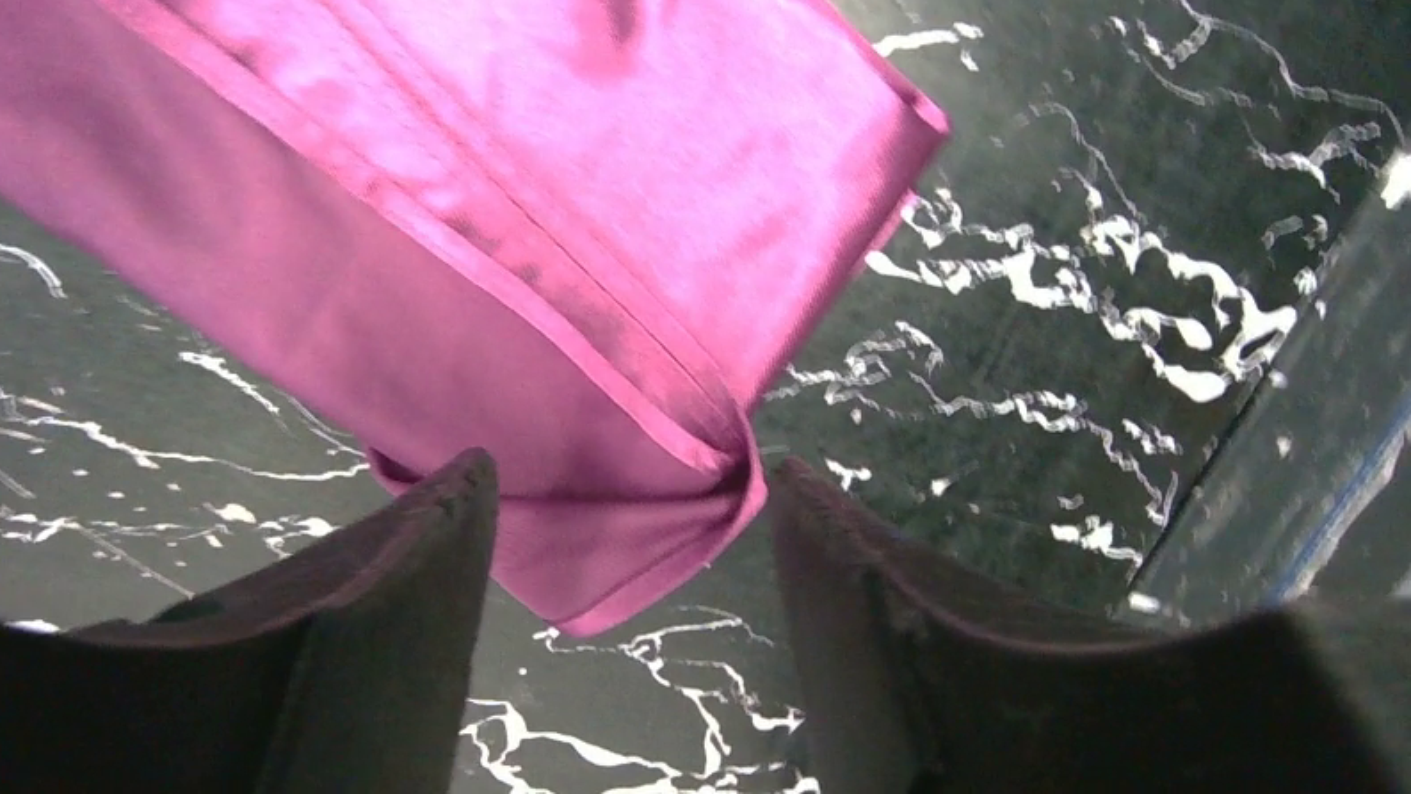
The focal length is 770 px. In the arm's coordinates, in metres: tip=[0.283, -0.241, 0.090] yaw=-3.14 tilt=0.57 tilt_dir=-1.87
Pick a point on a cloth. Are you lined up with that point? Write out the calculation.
Cloth: pixel (502, 175)
Spot straight below the gripper: (590, 368)
Offset right in the image: about -0.020 m
Offset up in the image: about 0.049 m
Image right, in the arm's axes = (cos(yaw), sin(yaw)) = (cos(-3.14), sin(-3.14)) = (-1.000, -0.002)
Image up, in the arm's axes = (-sin(yaw), cos(yaw)) = (0.002, -1.000)
Move = offset right * image right + offset up * image up = -0.020 * (-1.000, -0.002) + 0.049 * (0.002, -1.000) = (0.020, -0.049) m
New position = tip + move = (0.283, -0.241) + (0.020, -0.049) = (0.303, -0.290) m
Distance to move = sqrt(0.020^2 + (-0.049)^2) = 0.053 m
Lined up (within 0.02 m)? 0.053 >= 0.02, so no
